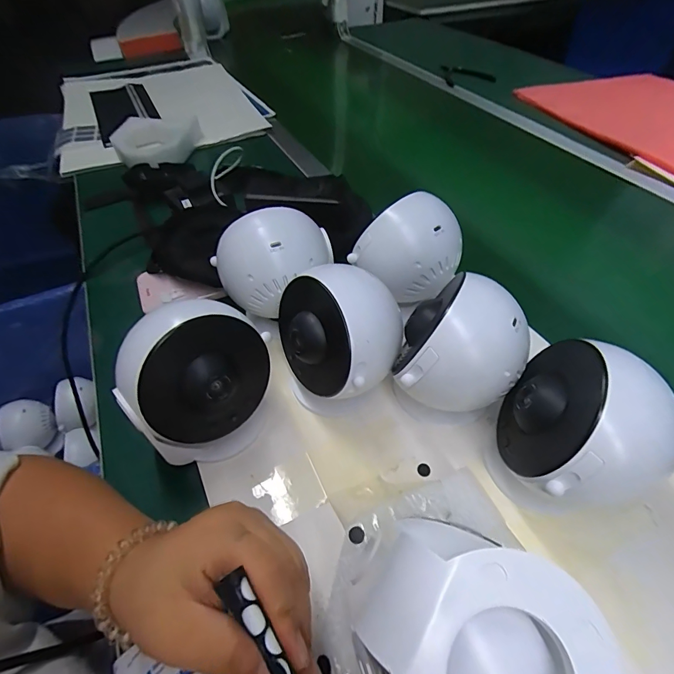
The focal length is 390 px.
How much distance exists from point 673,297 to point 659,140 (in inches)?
20.14

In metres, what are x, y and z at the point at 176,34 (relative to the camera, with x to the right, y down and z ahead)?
(-0.443, -0.835, 1.076)

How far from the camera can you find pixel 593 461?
0.706 ft

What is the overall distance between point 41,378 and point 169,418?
0.72 m

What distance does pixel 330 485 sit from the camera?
31.0cm

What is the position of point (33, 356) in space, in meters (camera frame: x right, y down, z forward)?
(-0.600, 0.039, 0.773)

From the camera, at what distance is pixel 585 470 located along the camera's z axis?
0.717ft

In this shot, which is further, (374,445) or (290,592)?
(374,445)

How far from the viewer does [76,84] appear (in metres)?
1.01

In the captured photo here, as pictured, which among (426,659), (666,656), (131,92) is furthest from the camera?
(131,92)

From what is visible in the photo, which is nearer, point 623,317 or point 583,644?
point 583,644

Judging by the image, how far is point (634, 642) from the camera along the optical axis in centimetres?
24.0

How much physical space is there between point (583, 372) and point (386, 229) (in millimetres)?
197

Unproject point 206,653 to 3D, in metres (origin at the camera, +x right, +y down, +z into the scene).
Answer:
(-0.054, 0.131, 0.161)

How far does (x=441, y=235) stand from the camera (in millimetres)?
347

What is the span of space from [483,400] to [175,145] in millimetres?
682

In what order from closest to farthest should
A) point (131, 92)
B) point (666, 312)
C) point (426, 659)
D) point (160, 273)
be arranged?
1. point (426, 659)
2. point (160, 273)
3. point (131, 92)
4. point (666, 312)

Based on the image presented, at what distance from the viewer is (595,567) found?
0.864 ft

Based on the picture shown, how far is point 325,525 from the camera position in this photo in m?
0.29

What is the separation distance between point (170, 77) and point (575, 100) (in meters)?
0.99

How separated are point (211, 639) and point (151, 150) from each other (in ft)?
2.48

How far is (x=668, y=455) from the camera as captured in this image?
22.6 cm

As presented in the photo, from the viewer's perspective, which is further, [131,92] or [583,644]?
[131,92]
